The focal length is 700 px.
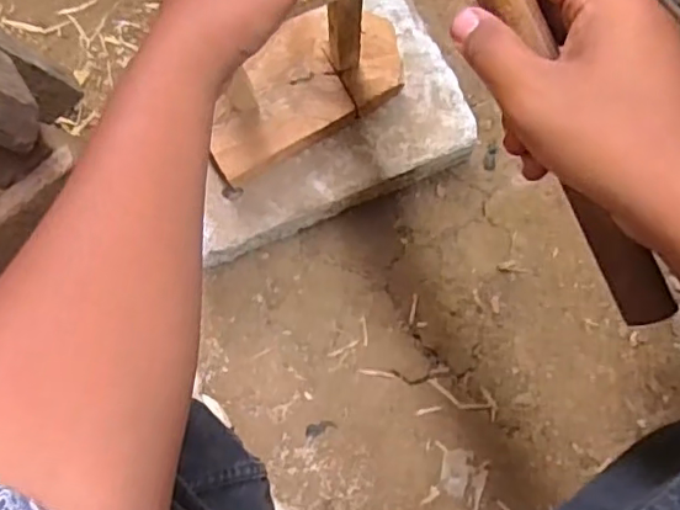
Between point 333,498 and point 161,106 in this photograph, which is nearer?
point 161,106

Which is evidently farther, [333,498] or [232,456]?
[333,498]

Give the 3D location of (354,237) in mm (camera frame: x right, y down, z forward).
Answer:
(13, -17, 666)

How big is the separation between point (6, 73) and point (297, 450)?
40.1 cm

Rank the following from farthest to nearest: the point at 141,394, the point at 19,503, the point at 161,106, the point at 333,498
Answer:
the point at 333,498 > the point at 161,106 > the point at 141,394 > the point at 19,503

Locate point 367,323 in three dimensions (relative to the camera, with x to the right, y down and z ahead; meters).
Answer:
(0.026, 0.063, 0.655)

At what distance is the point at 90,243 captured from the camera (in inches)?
10.45

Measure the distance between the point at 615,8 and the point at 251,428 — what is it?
1.623 ft

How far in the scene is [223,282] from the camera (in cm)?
66.9

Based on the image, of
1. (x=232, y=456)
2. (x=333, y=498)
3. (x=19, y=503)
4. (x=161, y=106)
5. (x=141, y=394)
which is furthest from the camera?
(x=333, y=498)

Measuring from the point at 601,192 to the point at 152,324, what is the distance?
179 mm

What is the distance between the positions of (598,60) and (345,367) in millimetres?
433

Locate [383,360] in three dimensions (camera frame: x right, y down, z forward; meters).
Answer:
(0.040, 0.097, 0.651)

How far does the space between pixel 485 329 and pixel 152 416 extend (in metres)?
0.445

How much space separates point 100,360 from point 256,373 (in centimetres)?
42.5

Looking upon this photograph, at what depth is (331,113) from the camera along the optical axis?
1.877 ft

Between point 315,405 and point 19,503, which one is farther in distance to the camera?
point 315,405

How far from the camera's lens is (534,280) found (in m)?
0.647

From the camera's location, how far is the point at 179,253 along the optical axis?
0.293m

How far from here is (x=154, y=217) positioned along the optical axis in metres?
0.291

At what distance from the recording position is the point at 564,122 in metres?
0.269

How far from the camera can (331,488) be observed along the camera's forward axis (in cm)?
63.7

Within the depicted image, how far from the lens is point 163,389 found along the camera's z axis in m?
0.258
